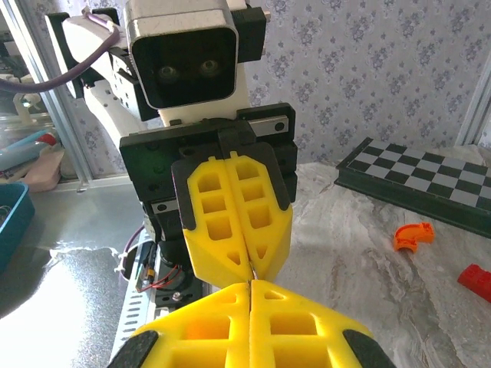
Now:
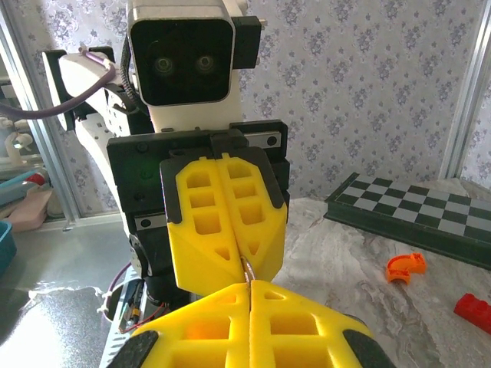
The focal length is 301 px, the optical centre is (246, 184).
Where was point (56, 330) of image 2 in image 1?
[78, 286]
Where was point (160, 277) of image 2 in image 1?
[173, 241]
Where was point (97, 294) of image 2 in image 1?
[114, 255]
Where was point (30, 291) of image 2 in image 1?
[51, 250]
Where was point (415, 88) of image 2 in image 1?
[440, 47]
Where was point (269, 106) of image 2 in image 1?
[283, 66]
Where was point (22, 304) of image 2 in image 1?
[45, 262]
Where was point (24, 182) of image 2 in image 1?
[36, 142]
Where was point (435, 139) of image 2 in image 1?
[456, 103]
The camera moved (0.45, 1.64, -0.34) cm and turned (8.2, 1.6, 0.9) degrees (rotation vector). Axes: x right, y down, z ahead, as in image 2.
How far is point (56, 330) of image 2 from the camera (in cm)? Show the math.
In image 1: (78, 286)
Lens distortion: small
Corrected for the turn = (78, 286) rotated by (-8.2, -1.6, -0.9) degrees = (58, 342)
Parallax in y = 342 - 330 = 12 px
Pixels from centre = 342 - 184 = 158 px
Depth = (focal length * move down - pixels from centre * move ahead) / parallax = (301 * 1.64 - 158 * (-0.34)) / 12 = (493.64 - (-53.72)) / 12 = 547.36 / 12 = 45.6 cm
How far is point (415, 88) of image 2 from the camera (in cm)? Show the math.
In image 1: (440, 47)
Lens distortion: small
Corrected for the turn = (440, 47) rotated by (-8.2, -1.6, -0.9) degrees = (417, 95)
Parallax in y = 95 - 88 = 7 px, too small to triangulate
Depth ≈ 74.3 cm
